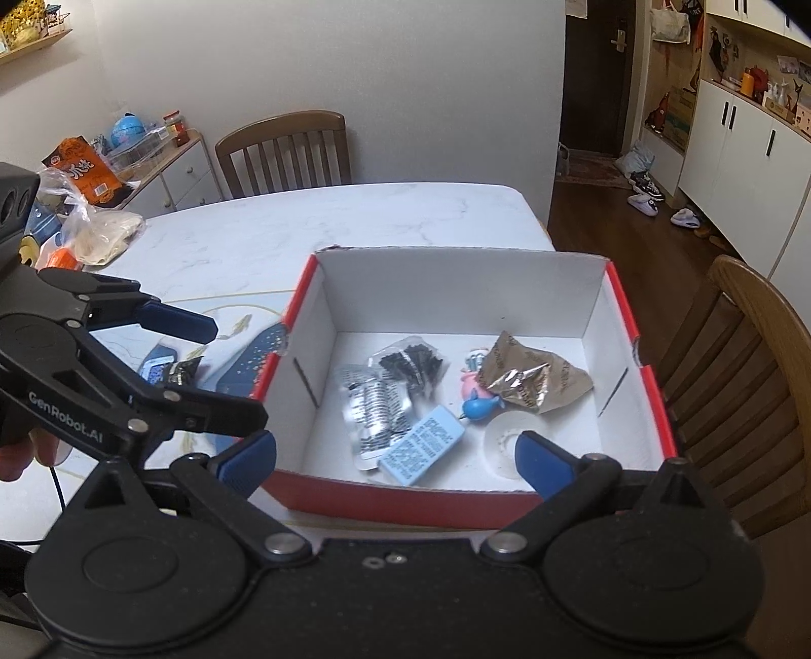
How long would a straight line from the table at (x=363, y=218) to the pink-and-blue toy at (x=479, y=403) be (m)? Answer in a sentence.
The estimated distance from the pink-and-blue toy to the table is 0.364 meters.

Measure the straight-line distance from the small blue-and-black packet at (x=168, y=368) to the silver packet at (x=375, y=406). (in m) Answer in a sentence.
The segment joining the small blue-and-black packet at (x=168, y=368) and the silver packet at (x=375, y=406) has a length of 0.239 meters.

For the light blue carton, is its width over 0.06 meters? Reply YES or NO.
NO

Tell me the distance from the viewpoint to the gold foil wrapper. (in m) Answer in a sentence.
The distance between the lens and the gold foil wrapper is 0.300 meters.

